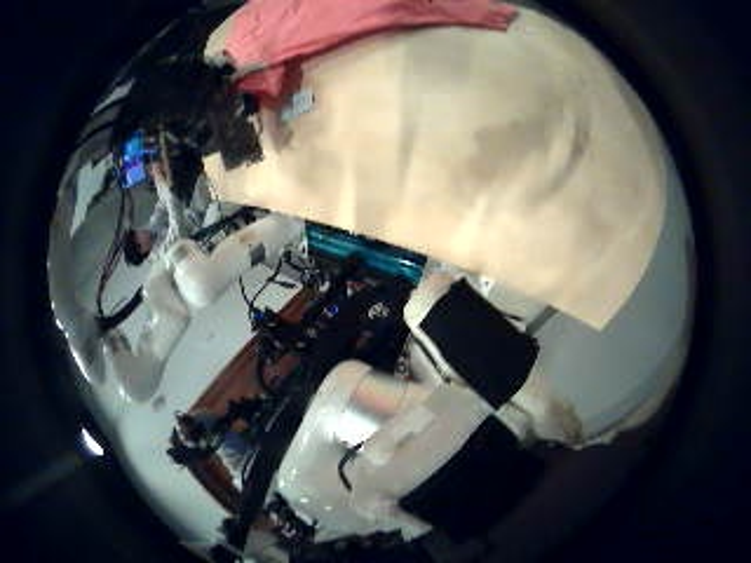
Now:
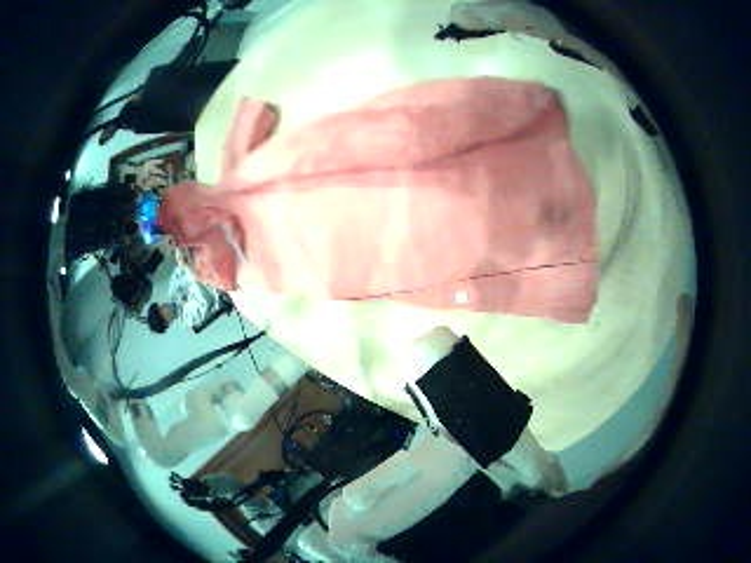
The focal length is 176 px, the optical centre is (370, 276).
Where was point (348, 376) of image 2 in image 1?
[347, 194]
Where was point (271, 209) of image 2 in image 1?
out of view
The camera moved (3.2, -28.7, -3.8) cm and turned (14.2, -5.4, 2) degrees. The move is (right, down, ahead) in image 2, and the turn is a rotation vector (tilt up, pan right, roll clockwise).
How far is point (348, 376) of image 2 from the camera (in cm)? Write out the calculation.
Same point in image 1: (347, 194)
Lens distortion: too large to triangulate
Depth: about 35.5 cm
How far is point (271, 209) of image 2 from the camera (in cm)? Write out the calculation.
Same point in image 1: out of view, so can't triangulate
Depth: about 19.0 cm
